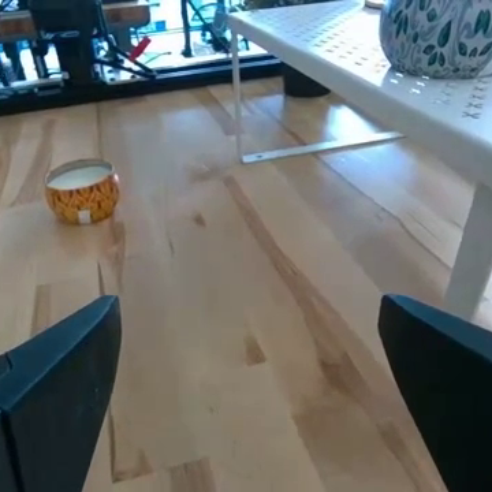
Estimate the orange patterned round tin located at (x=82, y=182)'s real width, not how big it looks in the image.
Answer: approx. 6 centimeters
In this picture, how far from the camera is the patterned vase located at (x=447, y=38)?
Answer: approx. 18 centimeters
